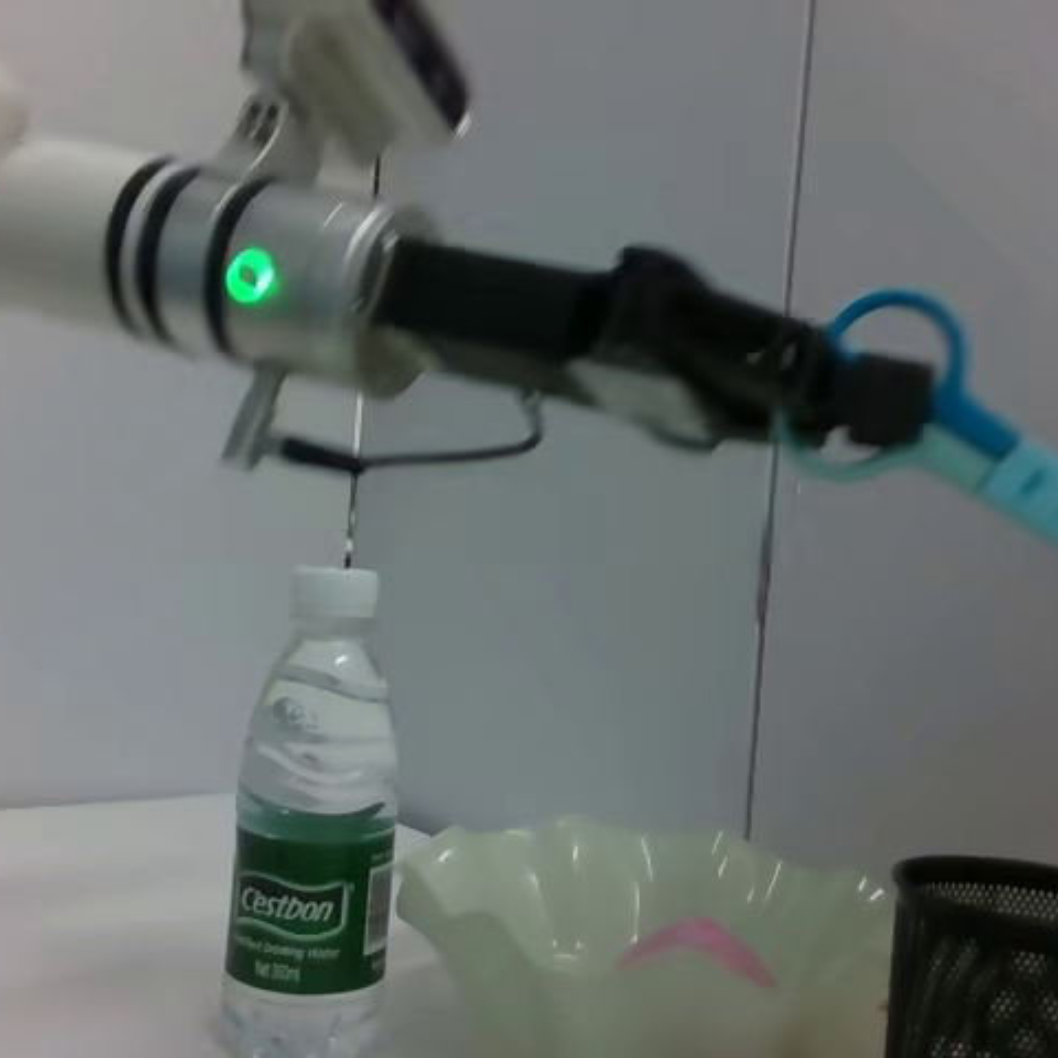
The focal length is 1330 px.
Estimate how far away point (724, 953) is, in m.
0.49
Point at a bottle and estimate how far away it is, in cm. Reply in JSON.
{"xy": [311, 904], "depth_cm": 47.4}
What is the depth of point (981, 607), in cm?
56.8
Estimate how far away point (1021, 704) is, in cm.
55.1
